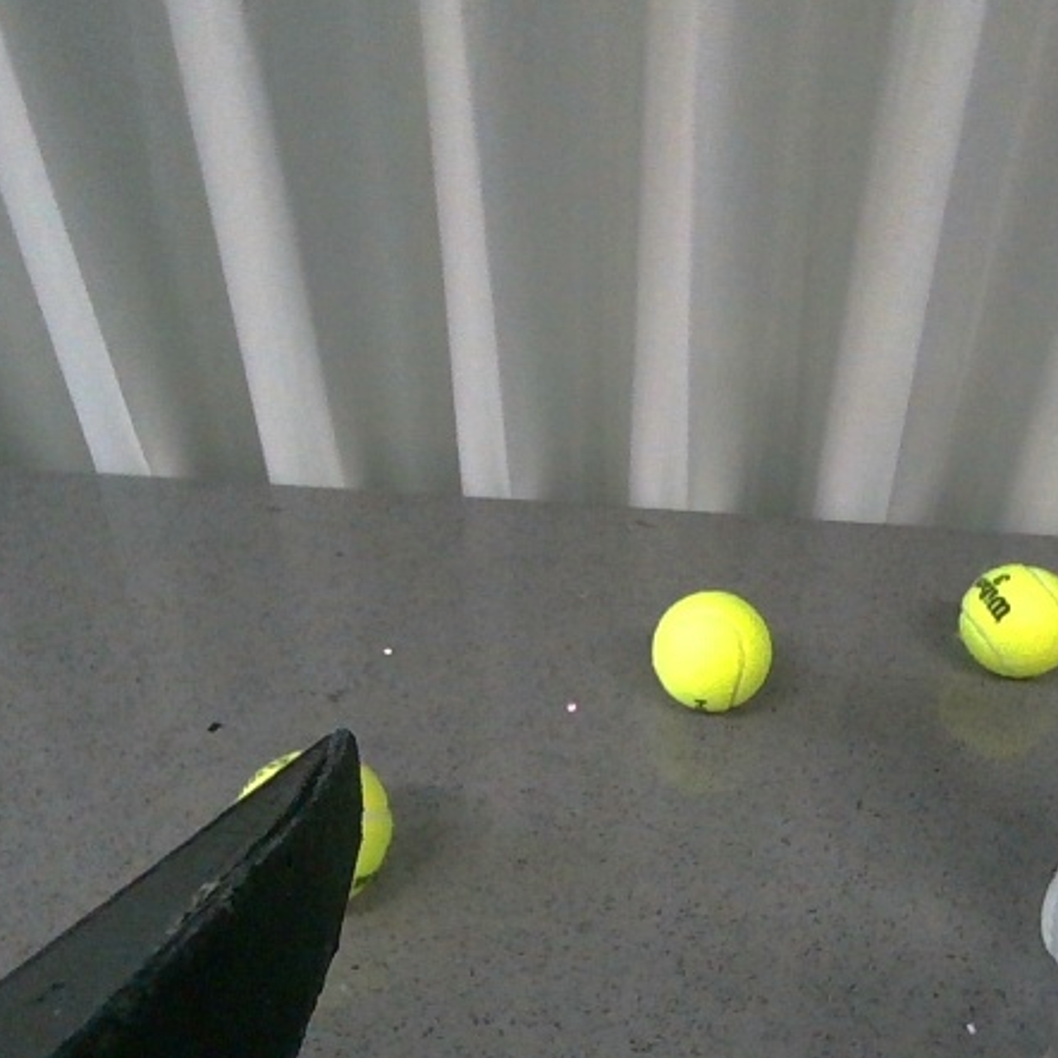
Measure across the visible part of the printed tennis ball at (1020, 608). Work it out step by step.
Real size ~ 6.8 cm
Opposite edges: (1020, 564), (1020, 677)
Size in the image = 677 - 564 = 113 px
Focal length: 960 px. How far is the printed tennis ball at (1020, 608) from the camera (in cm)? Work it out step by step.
Distance = focal length * real size / size in the image = 960 * 6.8 / 113 = 57.8 cm
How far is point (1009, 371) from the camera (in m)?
0.70
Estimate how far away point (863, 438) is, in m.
0.72
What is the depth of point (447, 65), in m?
0.59
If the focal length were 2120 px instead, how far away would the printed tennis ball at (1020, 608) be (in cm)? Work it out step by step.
Distance = focal length * real size / size in the image = 2120 * 6.8 / 113 = 127.6 cm
